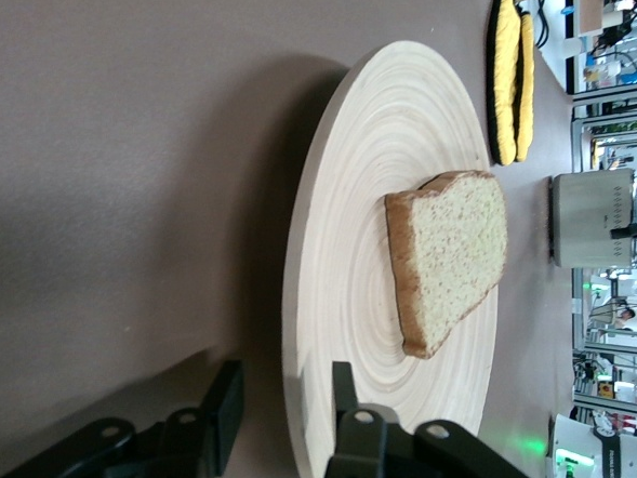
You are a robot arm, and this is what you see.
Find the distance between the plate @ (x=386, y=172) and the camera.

26.5 centimeters

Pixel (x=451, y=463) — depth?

9.7 centimeters

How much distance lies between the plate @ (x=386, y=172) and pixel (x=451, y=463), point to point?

19.3 centimeters

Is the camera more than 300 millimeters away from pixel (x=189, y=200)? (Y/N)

N

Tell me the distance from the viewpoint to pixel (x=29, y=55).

12.2 centimeters

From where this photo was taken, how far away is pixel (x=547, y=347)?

106.7 centimeters

